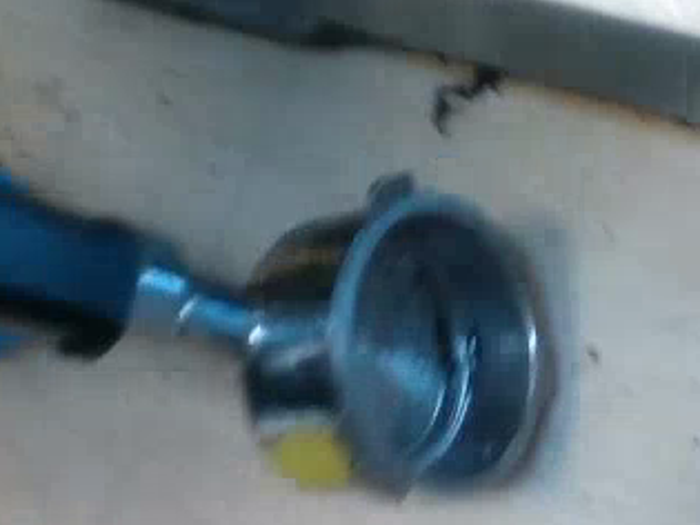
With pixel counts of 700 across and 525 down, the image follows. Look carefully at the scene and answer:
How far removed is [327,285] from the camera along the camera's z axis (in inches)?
9.89

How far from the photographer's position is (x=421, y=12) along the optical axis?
292 mm

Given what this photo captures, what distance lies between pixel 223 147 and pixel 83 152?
0.038 metres

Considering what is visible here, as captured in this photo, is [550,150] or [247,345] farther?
[550,150]

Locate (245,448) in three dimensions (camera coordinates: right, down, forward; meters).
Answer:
(-0.024, 0.043, 0.312)

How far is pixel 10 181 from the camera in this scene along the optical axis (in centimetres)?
34.4

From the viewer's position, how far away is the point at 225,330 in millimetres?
265

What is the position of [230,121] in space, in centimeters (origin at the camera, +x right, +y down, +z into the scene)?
(-3.0, -3.5, 34.1)

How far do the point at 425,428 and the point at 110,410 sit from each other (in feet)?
0.284

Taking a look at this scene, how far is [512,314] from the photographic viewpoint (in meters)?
0.287

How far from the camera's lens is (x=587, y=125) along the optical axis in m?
0.313

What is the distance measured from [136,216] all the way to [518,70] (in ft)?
0.340

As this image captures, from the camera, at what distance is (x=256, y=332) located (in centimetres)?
25.8

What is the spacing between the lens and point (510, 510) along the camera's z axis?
28.9cm

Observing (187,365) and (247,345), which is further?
(187,365)

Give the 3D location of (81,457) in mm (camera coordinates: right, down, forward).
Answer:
(-64, 46, 323)

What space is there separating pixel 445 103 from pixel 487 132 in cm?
1.3

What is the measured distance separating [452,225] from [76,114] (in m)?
0.121

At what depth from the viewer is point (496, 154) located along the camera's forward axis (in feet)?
1.041

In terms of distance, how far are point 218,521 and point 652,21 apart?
14.4 cm
